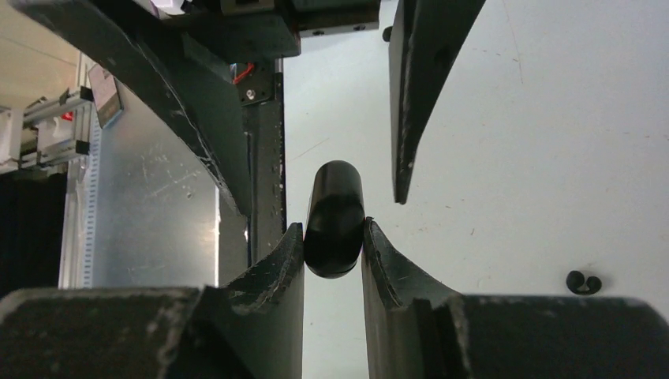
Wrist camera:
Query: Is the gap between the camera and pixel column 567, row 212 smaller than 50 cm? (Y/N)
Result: Y.
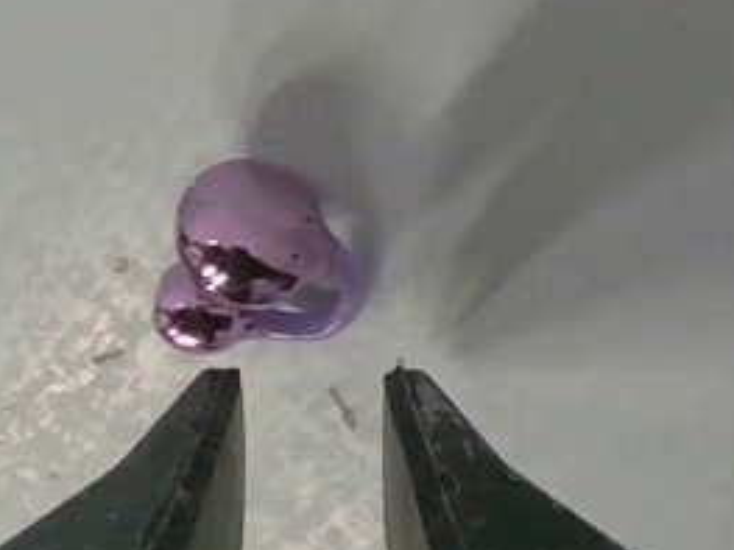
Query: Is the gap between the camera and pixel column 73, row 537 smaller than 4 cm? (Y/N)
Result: N.
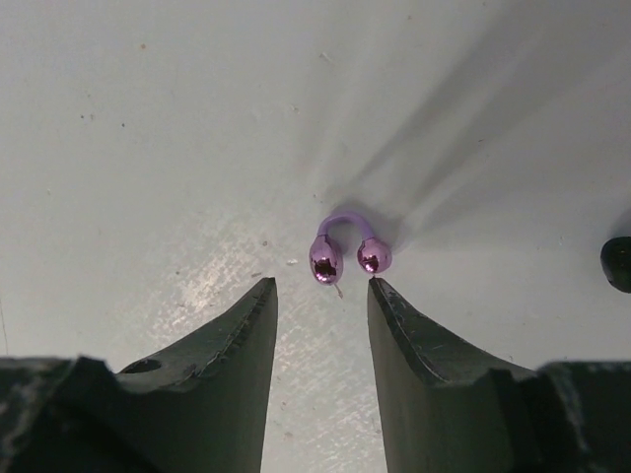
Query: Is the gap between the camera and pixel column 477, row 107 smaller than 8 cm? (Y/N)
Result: N.
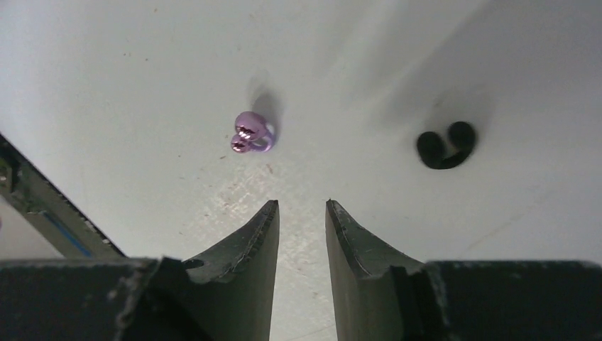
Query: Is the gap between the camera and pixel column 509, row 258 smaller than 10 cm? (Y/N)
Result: N.
